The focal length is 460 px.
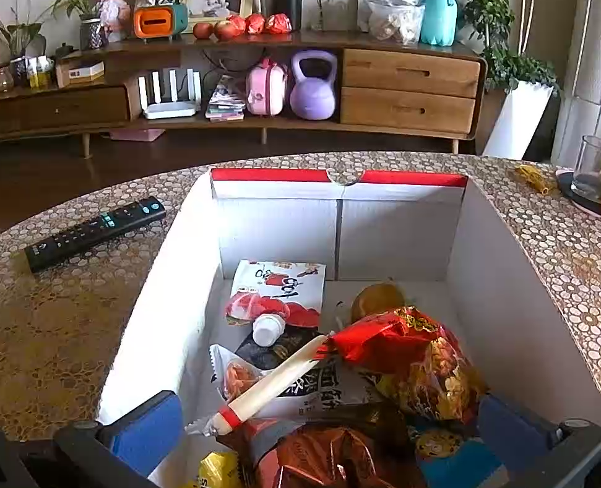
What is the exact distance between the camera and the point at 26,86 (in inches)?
67.27

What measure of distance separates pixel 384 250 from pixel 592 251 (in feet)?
0.865

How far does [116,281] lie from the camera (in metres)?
0.395

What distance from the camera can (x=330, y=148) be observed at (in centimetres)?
172.4

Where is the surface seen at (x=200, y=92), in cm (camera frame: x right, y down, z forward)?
(-40.4, -60.8, 176.2)

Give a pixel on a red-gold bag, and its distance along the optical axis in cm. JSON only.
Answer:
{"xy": [411, 361], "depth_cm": 22.9}

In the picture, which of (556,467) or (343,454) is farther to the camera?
(343,454)

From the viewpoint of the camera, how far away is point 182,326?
0.907 ft

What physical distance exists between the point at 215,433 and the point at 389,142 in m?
1.611

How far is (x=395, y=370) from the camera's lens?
23.5cm

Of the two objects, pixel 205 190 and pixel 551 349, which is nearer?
pixel 551 349

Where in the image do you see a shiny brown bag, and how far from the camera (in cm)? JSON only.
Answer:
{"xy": [337, 466], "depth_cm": 18.9}

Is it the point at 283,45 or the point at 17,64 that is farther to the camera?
the point at 17,64

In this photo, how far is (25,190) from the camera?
5.257ft

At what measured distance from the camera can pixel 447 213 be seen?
35.3 centimetres

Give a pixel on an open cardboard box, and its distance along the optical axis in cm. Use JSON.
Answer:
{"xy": [510, 293], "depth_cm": 26.4}

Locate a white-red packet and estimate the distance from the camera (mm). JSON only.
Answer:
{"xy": [278, 290], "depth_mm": 330}

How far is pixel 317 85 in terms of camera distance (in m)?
1.590

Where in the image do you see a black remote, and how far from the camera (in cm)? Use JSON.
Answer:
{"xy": [96, 234], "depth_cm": 43.6}

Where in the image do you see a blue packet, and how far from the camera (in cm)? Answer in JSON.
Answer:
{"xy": [455, 466], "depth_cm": 19.5}

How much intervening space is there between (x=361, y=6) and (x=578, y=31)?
836mm

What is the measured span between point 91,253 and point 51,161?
1.659 metres

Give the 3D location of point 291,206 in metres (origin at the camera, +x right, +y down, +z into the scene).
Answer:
(-0.007, -0.029, 0.354)
